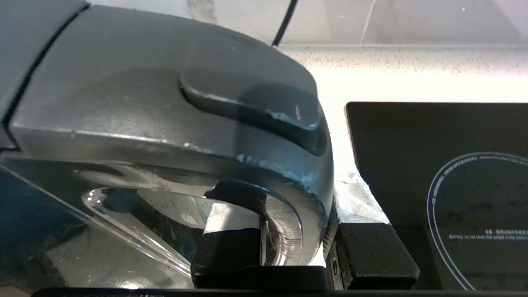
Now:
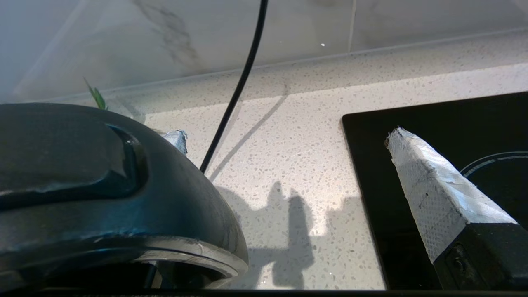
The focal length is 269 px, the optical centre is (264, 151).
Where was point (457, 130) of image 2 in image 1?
[447, 129]
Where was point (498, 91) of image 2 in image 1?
[486, 99]
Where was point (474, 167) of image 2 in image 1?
[456, 162]
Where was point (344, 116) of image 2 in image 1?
[348, 103]
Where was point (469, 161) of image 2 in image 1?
[453, 157]
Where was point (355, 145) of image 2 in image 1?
[355, 130]
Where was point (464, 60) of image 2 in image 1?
[462, 67]
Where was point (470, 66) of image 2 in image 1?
[466, 73]
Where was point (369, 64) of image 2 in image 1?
[377, 58]
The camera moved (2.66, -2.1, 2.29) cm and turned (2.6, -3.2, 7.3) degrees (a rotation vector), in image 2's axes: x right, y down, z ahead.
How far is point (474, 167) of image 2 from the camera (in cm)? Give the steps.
In image 1: (456, 162)
Lens distortion: small
Without the rotation = (456, 162) rotated by (-2.6, 3.2, -7.3) degrees = (480, 148)
Disparity in y = 148 − 167 = -19 px
Pixels from centre = 148 − 151 = -3 px
Depth = (focal length × move down − pixels from centre × move ahead) ÷ disparity = (269 × (-2.1) − (-3) × 2.29) ÷ (-19) = (-564.9 − (-6.87)) ÷ (-19) = -558.03 ÷ (-19) = 29.4 cm
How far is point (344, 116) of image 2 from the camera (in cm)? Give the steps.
In image 1: (348, 103)
Lens distortion: small
Without the rotation = (348, 103) rotated by (-2.6, 3.2, -7.3) degrees = (358, 103)
Disparity in x = 358 − 344 = 14 px
Pixels from centre = 358 − 264 = 94 px
Depth = (focal length × move right − pixels from centre × move ahead) ÷ disparity = (269 × 2.66 − 94 × 2.29) ÷ 14 = (715.54 − 215.26) ÷ 14 = 500.28 ÷ 14 = 35.7 cm
